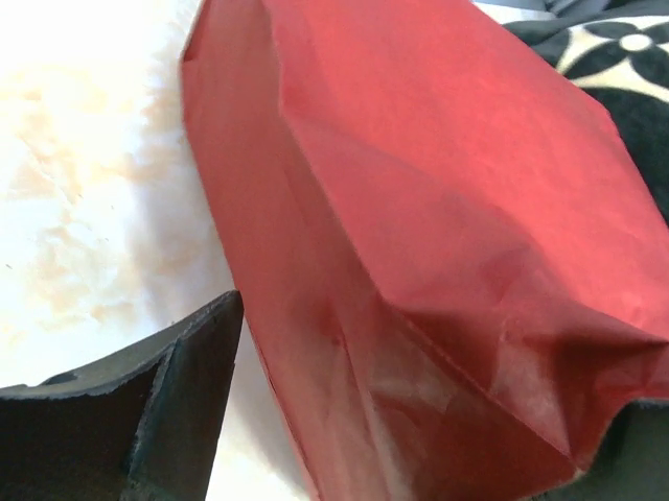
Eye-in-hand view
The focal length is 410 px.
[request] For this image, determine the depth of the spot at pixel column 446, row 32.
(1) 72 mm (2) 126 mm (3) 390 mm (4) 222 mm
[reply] 4
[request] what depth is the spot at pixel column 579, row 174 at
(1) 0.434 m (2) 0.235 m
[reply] 2
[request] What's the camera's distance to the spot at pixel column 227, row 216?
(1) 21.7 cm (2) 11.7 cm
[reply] 1
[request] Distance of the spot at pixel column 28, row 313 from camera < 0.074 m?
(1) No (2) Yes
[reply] 1
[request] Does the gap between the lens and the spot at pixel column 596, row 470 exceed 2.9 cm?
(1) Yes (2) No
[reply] 1
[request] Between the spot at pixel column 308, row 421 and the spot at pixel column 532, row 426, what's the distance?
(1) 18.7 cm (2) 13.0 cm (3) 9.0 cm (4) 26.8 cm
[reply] 2
